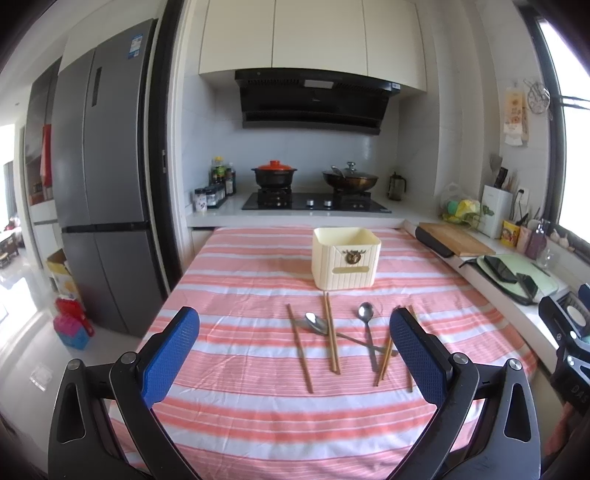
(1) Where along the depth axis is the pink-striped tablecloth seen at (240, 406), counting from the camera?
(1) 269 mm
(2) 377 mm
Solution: 1
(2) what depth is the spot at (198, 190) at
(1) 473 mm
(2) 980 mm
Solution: 2
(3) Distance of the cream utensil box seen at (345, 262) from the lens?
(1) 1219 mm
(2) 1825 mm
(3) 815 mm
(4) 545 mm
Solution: 4
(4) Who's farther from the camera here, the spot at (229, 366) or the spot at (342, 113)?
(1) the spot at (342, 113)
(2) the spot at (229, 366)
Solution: 1
